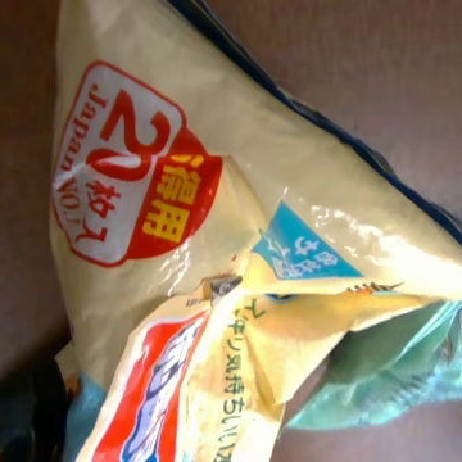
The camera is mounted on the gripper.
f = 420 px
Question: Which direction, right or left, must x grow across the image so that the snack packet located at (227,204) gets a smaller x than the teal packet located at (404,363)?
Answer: Right.

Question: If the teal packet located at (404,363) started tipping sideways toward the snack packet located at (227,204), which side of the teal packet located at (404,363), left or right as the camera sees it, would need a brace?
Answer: Left.

